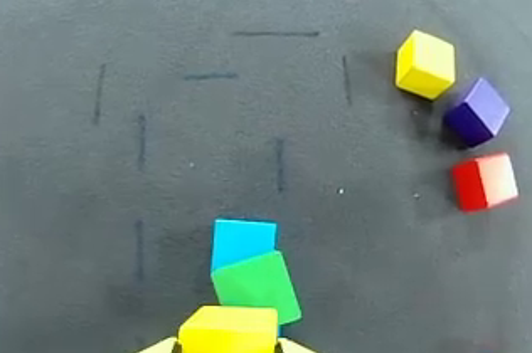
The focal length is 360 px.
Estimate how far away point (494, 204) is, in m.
0.166
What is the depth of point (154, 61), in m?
0.217
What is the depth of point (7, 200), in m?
0.213
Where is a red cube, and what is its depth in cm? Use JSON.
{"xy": [485, 180], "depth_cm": 16.7}
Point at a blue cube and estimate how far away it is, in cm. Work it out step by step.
Position in the image: (238, 239)
Edge pixels: (214, 244), (272, 249)
Apparent size = sqrt((272 - 214)**2 + (249 - 244)**2) = 58 px
Physical size ~ 2.9 cm
Distance from the camera = focal length * physical size / apparent size = 360 * 2.9 / 58 = 18.0 cm
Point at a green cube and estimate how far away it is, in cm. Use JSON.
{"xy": [256, 281], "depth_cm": 14.1}
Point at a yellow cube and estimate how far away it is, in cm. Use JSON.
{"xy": [425, 74], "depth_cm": 18.0}
